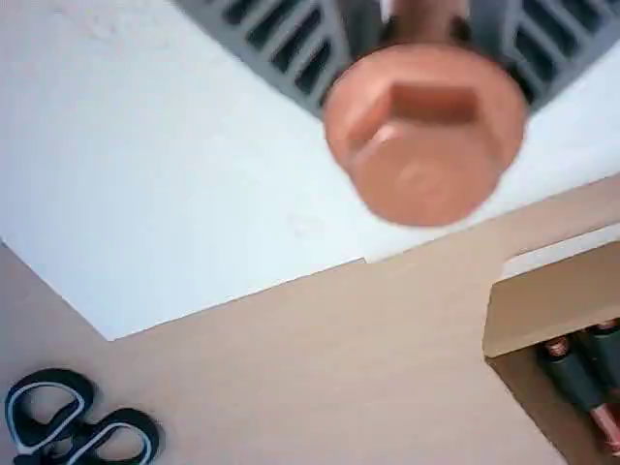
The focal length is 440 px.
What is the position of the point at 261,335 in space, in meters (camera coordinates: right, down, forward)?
(-0.028, 0.059, 0.250)

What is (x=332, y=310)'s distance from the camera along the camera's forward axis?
249 millimetres

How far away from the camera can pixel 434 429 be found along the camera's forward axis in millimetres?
266

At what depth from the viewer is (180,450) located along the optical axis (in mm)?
253

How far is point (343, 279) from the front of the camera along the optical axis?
244mm

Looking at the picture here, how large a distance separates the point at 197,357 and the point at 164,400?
3.1cm

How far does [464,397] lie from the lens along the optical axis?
26.3cm

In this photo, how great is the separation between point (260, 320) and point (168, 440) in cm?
8.9

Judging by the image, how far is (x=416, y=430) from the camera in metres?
0.265

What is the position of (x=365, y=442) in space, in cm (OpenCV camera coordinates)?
(3.4, 12.6, 26.4)

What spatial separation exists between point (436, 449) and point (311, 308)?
119 millimetres

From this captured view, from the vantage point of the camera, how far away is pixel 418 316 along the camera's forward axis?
251mm

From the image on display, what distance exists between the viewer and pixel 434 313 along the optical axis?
0.821 feet

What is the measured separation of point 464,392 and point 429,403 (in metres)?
0.022
